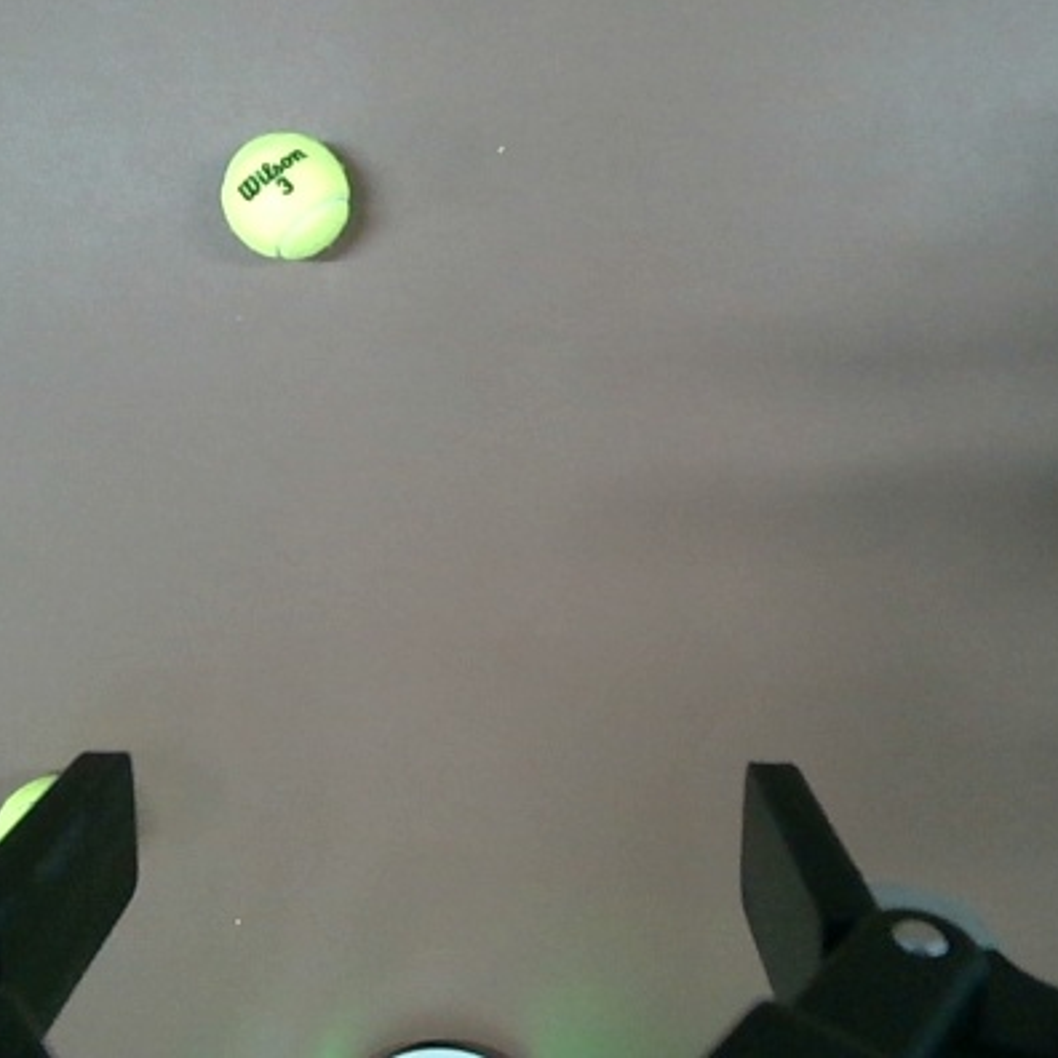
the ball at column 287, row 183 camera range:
54.6 centimetres
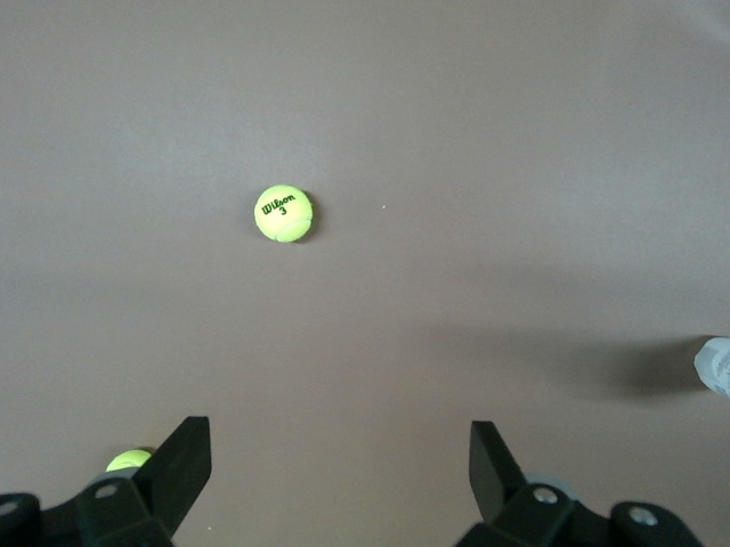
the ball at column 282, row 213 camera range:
51.4 centimetres
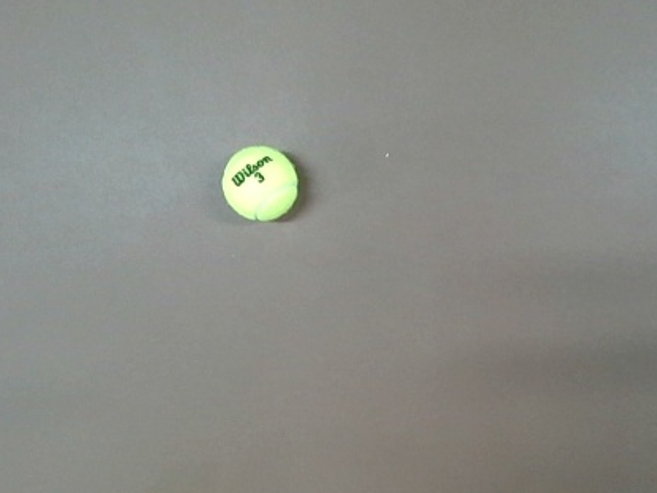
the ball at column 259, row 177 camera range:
54.8 centimetres
